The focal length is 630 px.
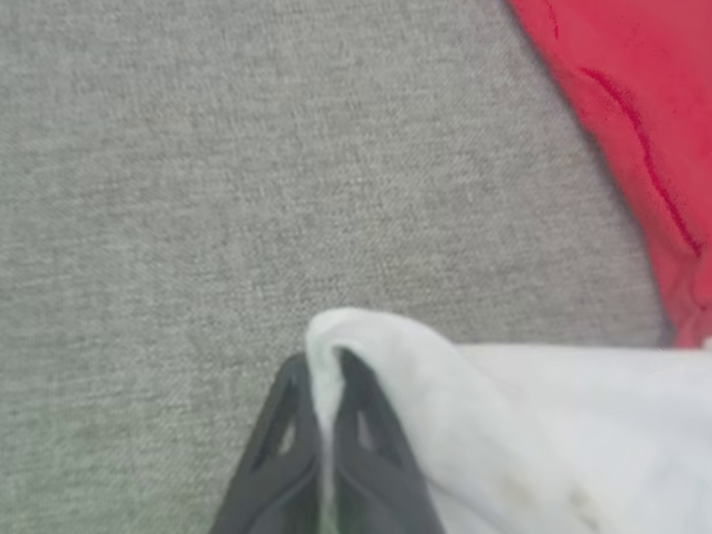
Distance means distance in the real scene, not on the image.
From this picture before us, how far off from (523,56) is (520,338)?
7.1cm

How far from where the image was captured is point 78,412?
100 millimetres

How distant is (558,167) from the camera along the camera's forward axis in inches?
5.20

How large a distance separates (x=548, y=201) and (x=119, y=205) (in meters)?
0.084

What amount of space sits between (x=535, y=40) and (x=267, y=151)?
0.229ft

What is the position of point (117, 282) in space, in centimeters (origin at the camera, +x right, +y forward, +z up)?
(-4.2, 11.1, -0.3)

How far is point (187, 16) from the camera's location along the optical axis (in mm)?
147

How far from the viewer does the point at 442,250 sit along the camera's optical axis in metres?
0.120

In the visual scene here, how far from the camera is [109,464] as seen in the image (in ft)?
0.316

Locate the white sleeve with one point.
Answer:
(694, 498)

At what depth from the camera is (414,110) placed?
137 millimetres

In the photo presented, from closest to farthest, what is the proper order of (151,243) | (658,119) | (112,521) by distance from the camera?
(112,521), (151,243), (658,119)

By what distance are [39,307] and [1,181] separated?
29 millimetres

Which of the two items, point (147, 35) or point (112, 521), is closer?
point (112, 521)

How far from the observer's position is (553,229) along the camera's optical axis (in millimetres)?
124

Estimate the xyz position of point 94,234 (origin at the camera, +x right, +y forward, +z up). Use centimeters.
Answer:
(-4.8, 11.6, 0.6)

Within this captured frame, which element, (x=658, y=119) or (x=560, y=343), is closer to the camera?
(x=560, y=343)

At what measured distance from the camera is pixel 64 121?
12.9 centimetres
